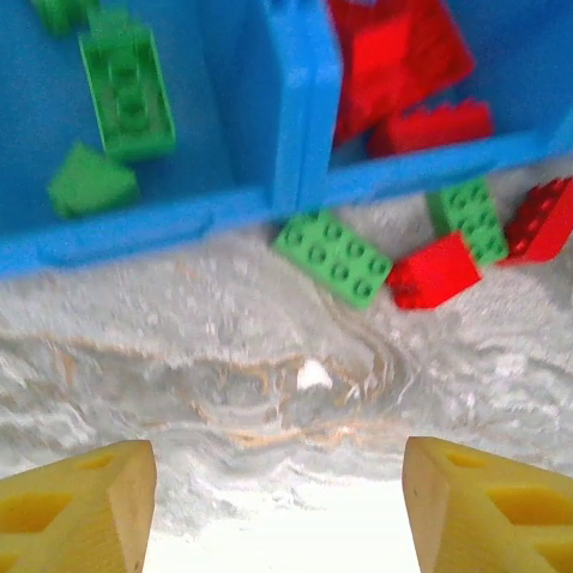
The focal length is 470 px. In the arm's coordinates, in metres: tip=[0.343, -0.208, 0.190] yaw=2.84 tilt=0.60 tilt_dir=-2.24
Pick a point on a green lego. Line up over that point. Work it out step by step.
Green lego: pixel (317, 242)
Spot straight below the gripper: (203, 385)
Gap right in the picture: about 0.059 m
Gap up in the picture: about 0.077 m
Picture right, in the arm's axes = (cos(yaw), sin(yaw)) = (cos(2.84), sin(2.84)) = (-0.955, 0.297)
Picture up, in the arm's axes = (-sin(yaw), cos(yaw)) = (-0.297, -0.955)
Move = gap right * picture right + gap up * picture up = 0.059 * (-0.955, 0.297) + 0.077 * (-0.297, -0.955) = (-0.079, -0.056) m
Goal = tip + move = (0.343, -0.208) + (-0.079, -0.056) = (0.264, -0.264) m
Distance to move = sqrt((-0.079)^2 + (-0.056)^2) = 0.097 m
Lined up before the move (within 0.02 m)? 0.097 >= 0.02, so no
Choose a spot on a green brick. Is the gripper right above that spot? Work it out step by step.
Green brick: pixel (136, 120)
Spot straight below the gripper: (203, 385)
Gap right in the picture: about -0.036 m
Gap up in the picture: about 0.119 m
Picture right, in the arm's axes = (cos(yaw), sin(yaw)) = (cos(2.84), sin(2.84)) = (-0.955, 0.297)
Picture up, in the arm's axes = (-sin(yaw), cos(yaw)) = (-0.297, -0.955)
Move = gap right * picture right + gap up * picture up = -0.036 * (-0.955, 0.297) + 0.119 * (-0.297, -0.955) = (-0.001, -0.124) m
Goal = tip + move = (0.343, -0.208) + (-0.001, -0.124) = (0.342, -0.332) m
Distance to move = sqrt((-0.001)^2 + (-0.124)^2) = 0.124 m
Lined up (within 0.02 m)? 0.124 >= 0.02, so no
